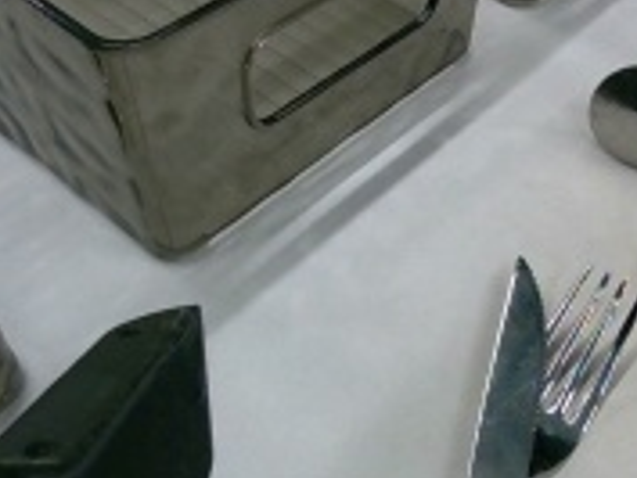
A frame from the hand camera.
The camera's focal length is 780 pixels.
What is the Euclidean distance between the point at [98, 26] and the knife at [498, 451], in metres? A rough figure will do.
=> Just about 0.22 metres.
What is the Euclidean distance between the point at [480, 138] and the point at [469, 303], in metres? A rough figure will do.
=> Just about 0.07 metres.
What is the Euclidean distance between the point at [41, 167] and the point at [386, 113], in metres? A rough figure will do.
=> Just about 0.12 metres.
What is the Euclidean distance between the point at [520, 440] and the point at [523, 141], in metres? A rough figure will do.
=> Just about 0.12 metres.
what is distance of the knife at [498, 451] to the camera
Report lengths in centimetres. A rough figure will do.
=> Roughly 19 centimetres.
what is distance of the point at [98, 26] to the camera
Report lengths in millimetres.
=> 309 millimetres or so.
